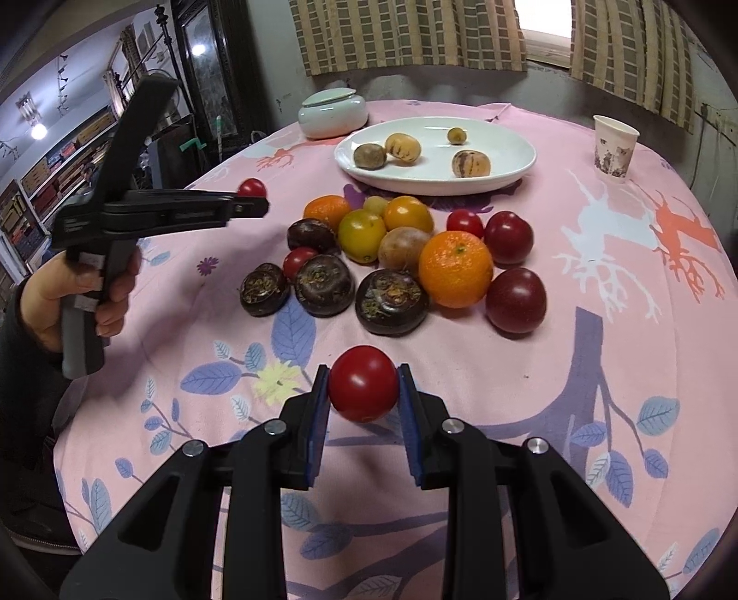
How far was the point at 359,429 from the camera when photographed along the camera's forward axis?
0.467ft

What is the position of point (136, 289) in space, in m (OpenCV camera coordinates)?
(-0.295, -0.016, 0.277)

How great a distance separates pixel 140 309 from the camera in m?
0.249

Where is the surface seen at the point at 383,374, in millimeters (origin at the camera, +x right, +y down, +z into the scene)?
(6, 27, 102)

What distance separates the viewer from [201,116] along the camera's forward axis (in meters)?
1.280

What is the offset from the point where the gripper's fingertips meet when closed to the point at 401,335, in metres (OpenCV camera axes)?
(0.022, -0.015, 0.049)

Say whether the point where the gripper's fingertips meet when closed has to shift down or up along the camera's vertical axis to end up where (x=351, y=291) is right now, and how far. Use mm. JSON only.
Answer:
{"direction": "up", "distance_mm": 43}

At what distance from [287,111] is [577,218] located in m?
1.566

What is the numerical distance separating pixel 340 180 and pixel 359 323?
0.691 ft

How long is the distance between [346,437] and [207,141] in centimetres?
192.2

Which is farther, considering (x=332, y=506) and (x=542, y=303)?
(x=542, y=303)

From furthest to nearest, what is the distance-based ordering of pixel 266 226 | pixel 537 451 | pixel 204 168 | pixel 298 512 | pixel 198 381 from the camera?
pixel 204 168
pixel 266 226
pixel 198 381
pixel 298 512
pixel 537 451

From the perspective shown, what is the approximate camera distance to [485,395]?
0.467 ft

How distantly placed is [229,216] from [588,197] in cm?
35.9

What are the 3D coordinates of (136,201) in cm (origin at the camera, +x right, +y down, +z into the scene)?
(-12.7, -5.5, 11.2)

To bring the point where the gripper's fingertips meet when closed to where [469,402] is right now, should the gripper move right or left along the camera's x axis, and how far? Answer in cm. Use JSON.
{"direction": "right", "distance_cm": 5.6}

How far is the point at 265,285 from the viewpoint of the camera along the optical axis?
0.674ft

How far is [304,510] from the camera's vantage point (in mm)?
114

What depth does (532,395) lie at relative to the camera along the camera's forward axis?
0.135 metres

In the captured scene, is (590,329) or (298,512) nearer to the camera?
(298,512)

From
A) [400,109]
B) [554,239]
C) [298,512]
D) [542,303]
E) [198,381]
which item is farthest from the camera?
[400,109]

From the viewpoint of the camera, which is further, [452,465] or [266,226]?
[266,226]

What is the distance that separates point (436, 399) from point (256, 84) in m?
1.646

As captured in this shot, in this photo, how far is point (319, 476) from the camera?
127mm

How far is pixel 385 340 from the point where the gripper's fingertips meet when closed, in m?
0.051

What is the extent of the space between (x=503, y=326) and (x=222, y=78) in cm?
167.5

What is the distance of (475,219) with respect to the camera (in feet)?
0.673
